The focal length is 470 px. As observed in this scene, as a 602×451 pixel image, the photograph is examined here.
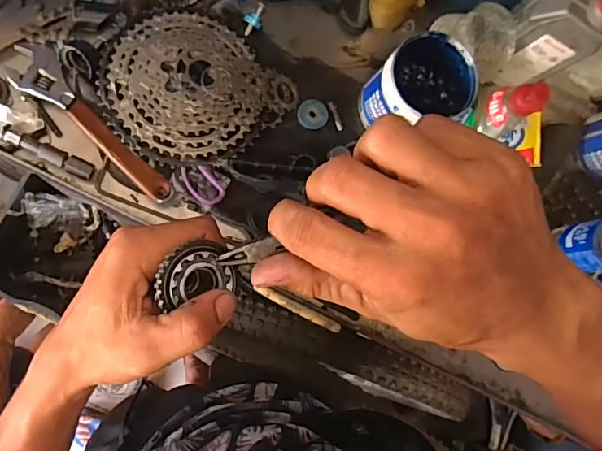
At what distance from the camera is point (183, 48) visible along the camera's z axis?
0.530 metres

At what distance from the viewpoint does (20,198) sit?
758 millimetres

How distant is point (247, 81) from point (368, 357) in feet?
1.524

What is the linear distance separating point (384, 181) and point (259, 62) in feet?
1.379

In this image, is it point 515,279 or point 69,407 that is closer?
point 515,279

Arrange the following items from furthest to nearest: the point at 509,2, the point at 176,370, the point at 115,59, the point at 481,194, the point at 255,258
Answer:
the point at 176,370 > the point at 509,2 > the point at 115,59 > the point at 255,258 > the point at 481,194

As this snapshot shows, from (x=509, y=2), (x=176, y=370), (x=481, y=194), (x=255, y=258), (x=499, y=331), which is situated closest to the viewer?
(x=481, y=194)

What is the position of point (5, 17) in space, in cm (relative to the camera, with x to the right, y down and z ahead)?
(-34.4, -24.1, 52.2)

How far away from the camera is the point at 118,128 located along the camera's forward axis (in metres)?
0.514

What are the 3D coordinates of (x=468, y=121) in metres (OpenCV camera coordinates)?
(0.189, -0.118, 0.568)

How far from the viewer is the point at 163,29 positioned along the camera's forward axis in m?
0.545

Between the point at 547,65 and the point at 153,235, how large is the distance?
526mm

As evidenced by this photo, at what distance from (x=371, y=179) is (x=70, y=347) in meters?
0.191

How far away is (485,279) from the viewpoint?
0.662 ft

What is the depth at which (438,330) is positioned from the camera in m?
0.207

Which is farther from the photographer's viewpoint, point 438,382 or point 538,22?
point 438,382

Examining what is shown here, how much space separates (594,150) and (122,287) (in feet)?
2.101

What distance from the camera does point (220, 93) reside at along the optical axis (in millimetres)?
532

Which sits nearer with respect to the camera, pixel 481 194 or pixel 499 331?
pixel 481 194

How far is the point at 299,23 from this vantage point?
0.621m

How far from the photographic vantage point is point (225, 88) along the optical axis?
0.534 m

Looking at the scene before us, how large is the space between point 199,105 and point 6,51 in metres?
0.233

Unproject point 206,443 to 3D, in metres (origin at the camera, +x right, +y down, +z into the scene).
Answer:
(-0.088, 0.200, 0.408)
